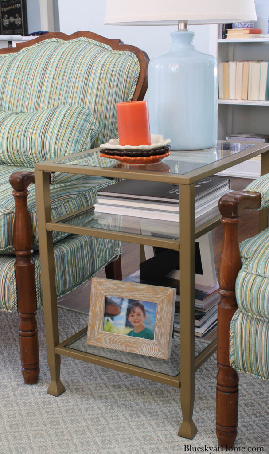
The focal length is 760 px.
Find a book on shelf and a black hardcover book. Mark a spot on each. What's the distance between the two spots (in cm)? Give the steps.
Book on shelf: pixel (158, 199), depth ≈ 193.4 cm
Black hardcover book: pixel (160, 189), depth ≈ 202.8 cm
Offset across the image ≈ 3.0 cm
Depth offset = 202.8 − 193.4 = 9.4 cm
Distance = √(offset across the image² + depth offset²) = √(3.0² + 9.4²) = 9.9 cm
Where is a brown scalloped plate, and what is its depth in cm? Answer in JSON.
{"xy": [138, 158], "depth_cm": 193.2}
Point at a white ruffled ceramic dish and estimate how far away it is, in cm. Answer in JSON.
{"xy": [153, 146], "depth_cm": 194.2}
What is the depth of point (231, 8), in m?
2.019
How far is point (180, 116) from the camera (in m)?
2.124
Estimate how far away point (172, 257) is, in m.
2.203
